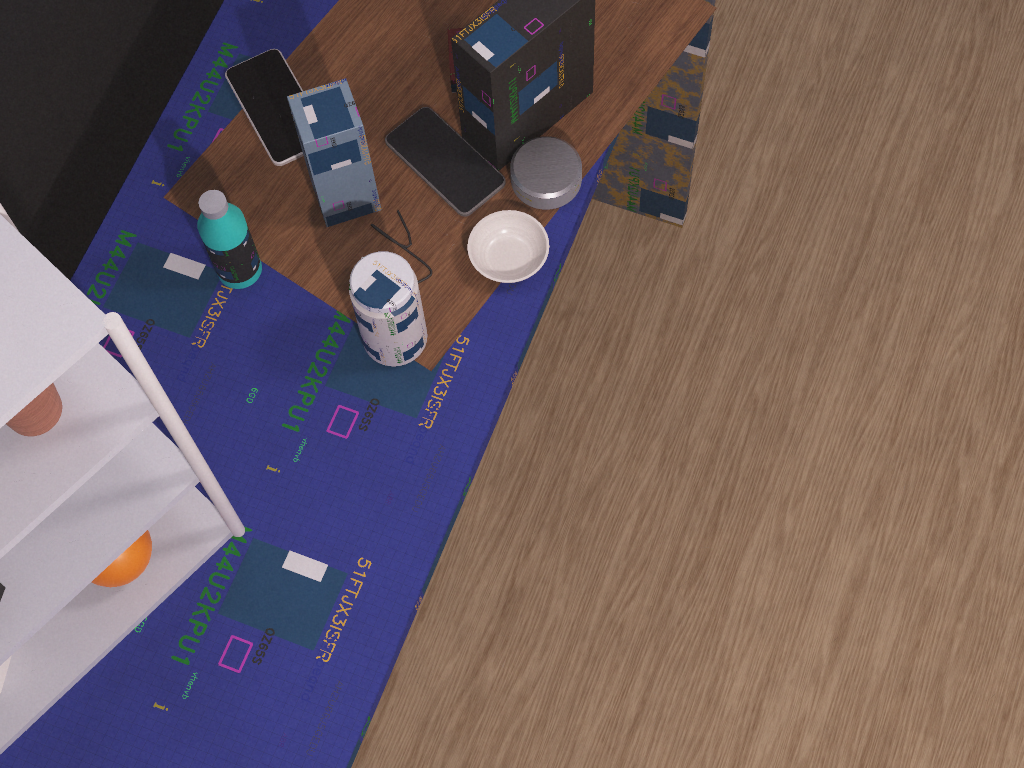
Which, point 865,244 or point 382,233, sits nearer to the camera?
point 382,233

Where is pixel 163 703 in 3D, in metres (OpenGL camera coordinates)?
(-0.368, -0.338, -1.718)

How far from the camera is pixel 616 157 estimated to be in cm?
283.6

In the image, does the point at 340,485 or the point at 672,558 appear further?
the point at 672,558

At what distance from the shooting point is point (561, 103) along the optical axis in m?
1.954

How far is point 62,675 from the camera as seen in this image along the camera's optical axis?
5.646ft

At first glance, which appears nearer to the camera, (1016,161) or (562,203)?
(562,203)

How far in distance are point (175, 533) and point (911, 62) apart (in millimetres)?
1900

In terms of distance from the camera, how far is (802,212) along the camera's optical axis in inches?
117.17

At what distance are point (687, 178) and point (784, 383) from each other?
0.396 meters

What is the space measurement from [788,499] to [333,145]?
126.7 cm

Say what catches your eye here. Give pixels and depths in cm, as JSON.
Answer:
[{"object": "box", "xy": [522, 71], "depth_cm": 181.9}]

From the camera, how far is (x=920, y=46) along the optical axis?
10.200ft

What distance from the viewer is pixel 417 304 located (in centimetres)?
176.6

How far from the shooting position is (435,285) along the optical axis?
6.239 ft

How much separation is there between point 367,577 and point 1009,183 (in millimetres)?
1724

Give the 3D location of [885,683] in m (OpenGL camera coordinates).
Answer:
(0.605, -0.485, -2.633)

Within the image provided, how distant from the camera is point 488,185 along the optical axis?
6.373ft
